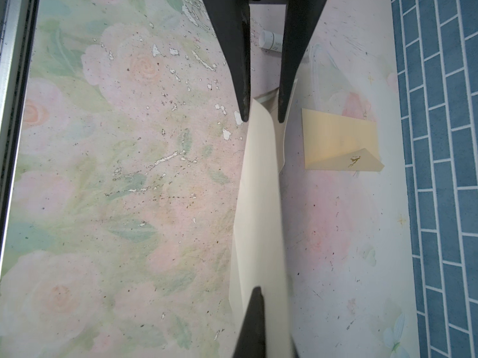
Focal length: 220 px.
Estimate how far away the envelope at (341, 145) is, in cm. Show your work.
True span ≈ 11.2 cm
Edges: (341, 170), (343, 115)
Span in pixels = √((343 − 341)² + (170 − 115)²) = 55 px
Depth = focal length × true span ÷ span in pixels = 220 × 11.2 ÷ 55 = 44.8 cm
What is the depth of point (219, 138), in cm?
33.5
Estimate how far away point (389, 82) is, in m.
0.570
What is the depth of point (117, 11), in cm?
28.8
